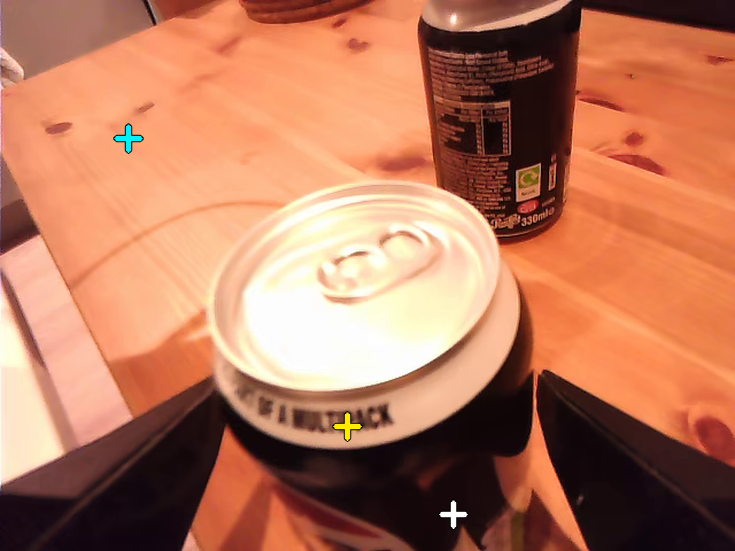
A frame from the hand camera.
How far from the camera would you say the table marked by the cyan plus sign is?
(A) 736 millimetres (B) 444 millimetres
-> B
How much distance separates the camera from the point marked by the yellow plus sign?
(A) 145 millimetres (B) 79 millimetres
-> B
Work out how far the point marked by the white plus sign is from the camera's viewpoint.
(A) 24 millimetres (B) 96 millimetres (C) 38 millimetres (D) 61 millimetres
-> B
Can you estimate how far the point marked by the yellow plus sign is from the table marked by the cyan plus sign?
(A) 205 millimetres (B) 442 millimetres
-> B
